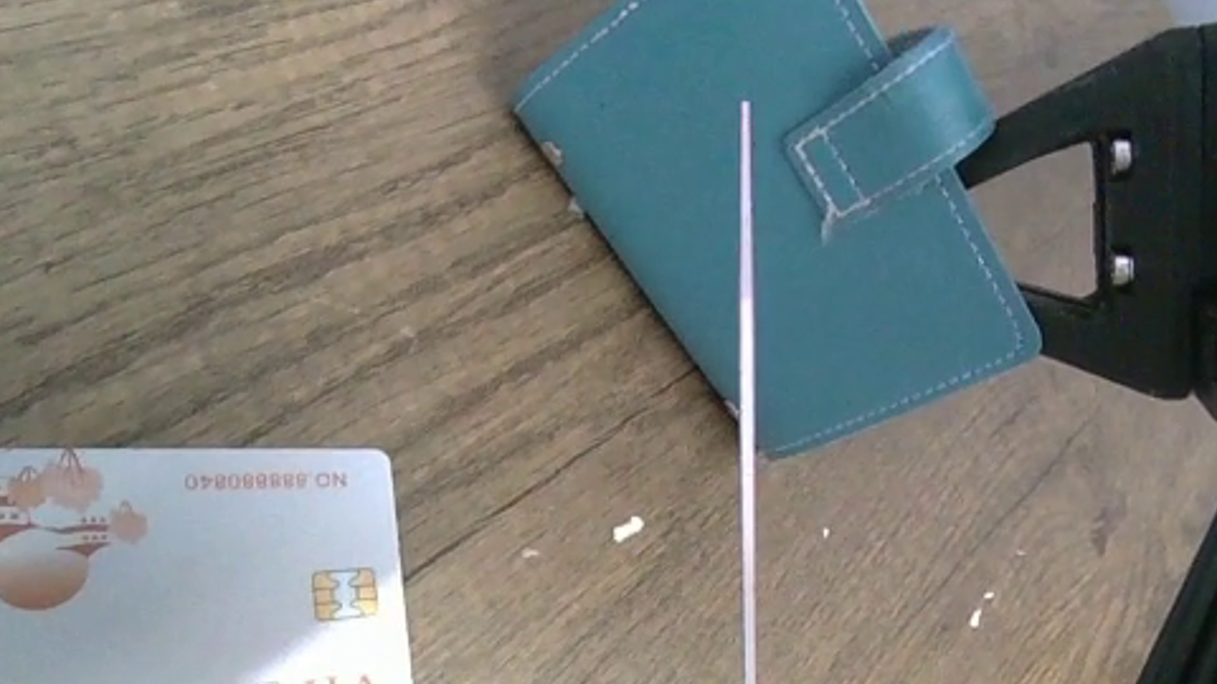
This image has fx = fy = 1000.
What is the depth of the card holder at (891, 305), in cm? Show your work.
Physical size ~ 8.8 cm
Edge pixels: (650, 297), (967, 66)
Apparent size = sqrt((967 - 650)**2 + (297 - 66)**2) = 392 px
Distance = focal length * physical size / apparent size = 1000 * 8.8 / 392 = 22.4 cm
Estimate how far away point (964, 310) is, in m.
0.204
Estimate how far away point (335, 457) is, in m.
0.184
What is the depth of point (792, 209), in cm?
21.0
